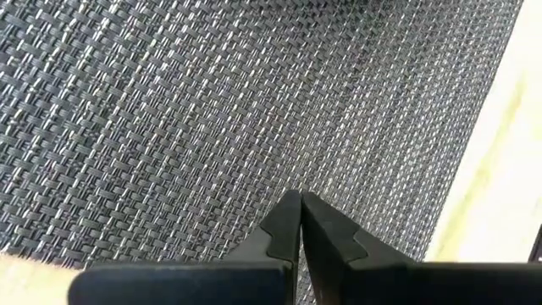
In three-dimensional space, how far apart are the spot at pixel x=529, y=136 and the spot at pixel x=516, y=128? 2.2 centimetres.
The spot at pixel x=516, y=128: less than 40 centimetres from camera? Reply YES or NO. YES.
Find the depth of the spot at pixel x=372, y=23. 13.9 centimetres.
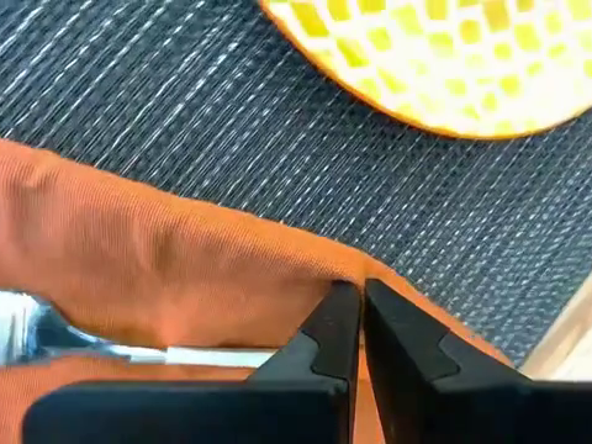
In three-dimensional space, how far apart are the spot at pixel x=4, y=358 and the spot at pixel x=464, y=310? 17.2 centimetres.
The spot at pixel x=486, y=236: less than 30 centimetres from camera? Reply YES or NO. YES.
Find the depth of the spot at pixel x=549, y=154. 17.1 centimetres.
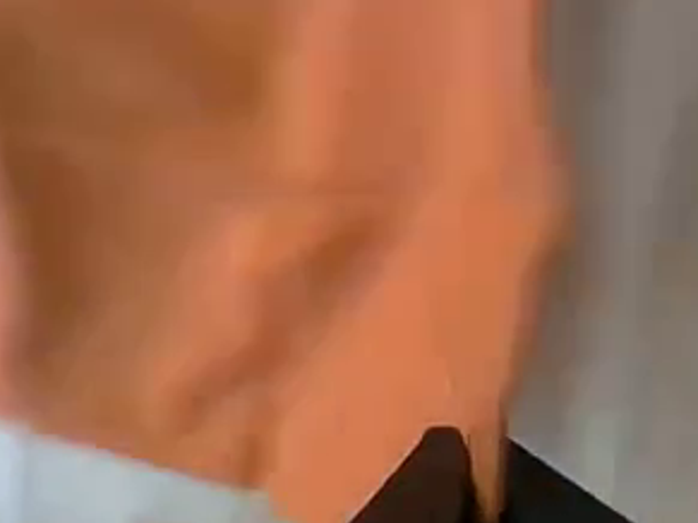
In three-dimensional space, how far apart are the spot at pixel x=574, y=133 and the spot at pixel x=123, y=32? 15.4 centimetres.
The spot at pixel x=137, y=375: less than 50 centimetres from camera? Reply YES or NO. YES.
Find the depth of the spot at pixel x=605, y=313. 25.9 centimetres.
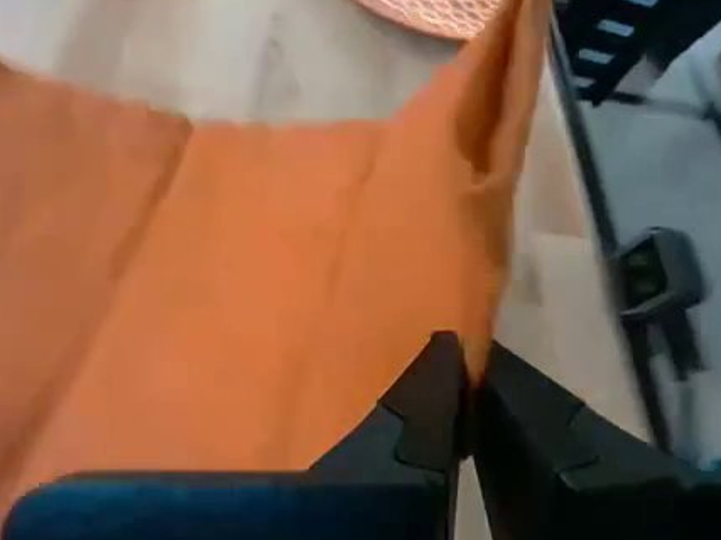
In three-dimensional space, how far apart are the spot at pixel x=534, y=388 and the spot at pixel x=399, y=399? 2.0 centimetres.
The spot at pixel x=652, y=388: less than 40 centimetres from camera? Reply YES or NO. YES.
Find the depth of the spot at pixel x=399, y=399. 7.6 centimetres.
